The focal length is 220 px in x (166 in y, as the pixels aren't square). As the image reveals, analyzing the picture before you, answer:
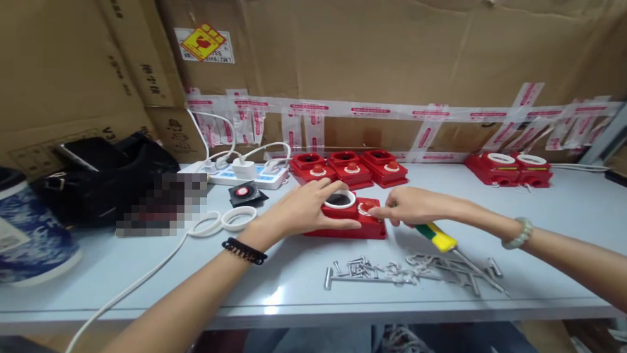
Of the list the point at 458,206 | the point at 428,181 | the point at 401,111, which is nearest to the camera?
the point at 458,206

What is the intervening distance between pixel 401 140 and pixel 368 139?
80 mm

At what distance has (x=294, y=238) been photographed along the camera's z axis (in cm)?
37.2

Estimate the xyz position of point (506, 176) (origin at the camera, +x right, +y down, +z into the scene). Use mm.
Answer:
(434, 2, 454)

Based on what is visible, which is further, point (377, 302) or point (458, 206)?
point (377, 302)

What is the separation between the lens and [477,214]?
0.217 metres

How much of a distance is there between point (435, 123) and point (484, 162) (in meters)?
0.171

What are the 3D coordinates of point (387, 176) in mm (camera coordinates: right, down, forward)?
(155, 0, 458)

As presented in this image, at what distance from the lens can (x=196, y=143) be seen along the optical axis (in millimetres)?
575

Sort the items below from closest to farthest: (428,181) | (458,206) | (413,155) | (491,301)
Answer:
(458,206), (491,301), (428,181), (413,155)

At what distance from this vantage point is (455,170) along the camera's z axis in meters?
0.533

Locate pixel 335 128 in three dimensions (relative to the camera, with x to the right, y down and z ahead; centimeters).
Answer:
(5.1, -14.4, 49.5)

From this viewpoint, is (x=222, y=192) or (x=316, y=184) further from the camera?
(x=222, y=192)

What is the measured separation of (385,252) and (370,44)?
45.5 centimetres

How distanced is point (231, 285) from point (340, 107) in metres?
0.409

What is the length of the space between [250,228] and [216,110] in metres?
0.383

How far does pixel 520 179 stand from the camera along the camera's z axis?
1.487 ft

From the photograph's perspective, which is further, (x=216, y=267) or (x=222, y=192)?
(x=222, y=192)

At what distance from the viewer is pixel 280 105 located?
0.473 m

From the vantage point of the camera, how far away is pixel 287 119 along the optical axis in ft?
1.618

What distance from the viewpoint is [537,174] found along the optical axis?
444mm

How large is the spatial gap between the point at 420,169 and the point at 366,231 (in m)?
0.316

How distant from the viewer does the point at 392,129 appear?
1.588 ft
